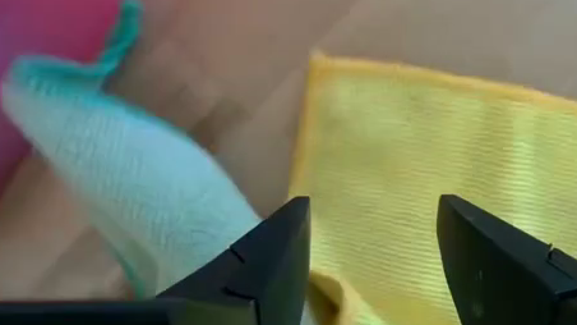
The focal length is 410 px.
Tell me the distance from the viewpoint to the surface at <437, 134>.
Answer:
15.3 centimetres
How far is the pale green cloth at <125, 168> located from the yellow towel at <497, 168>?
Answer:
13.5 centimetres
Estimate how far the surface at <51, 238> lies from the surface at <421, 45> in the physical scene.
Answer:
17.0 centimetres
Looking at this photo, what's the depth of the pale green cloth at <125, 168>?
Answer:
14.3 centimetres
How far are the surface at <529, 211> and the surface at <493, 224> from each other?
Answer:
9.2 centimetres
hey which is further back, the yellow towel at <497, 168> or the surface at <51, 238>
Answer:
the surface at <51, 238>
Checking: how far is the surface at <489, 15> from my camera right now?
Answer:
14.0 centimetres
